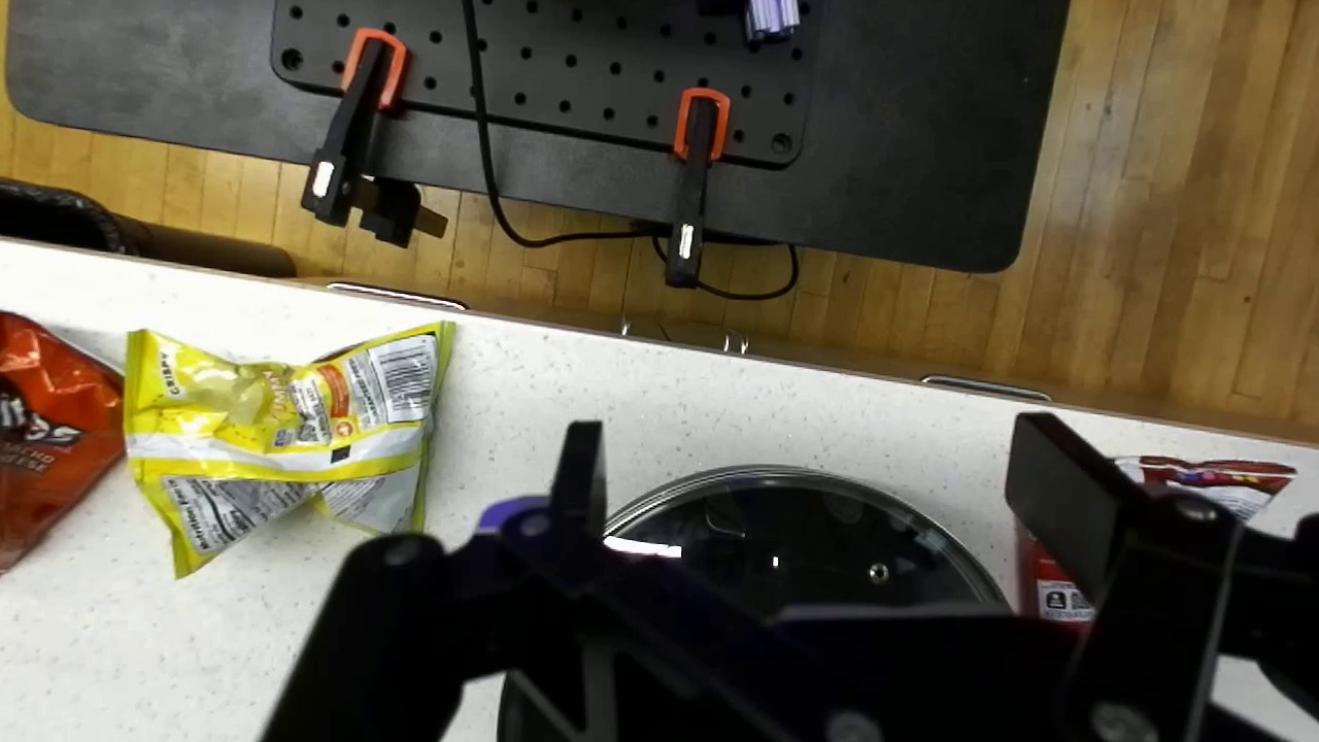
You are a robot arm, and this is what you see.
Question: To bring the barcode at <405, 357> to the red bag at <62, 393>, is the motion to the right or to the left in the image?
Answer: left

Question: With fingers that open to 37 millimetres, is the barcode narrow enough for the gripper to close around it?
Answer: yes

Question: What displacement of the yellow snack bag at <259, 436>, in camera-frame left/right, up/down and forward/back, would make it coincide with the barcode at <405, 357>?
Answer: 59 millimetres right, 38 millimetres up, 30 millimetres forward

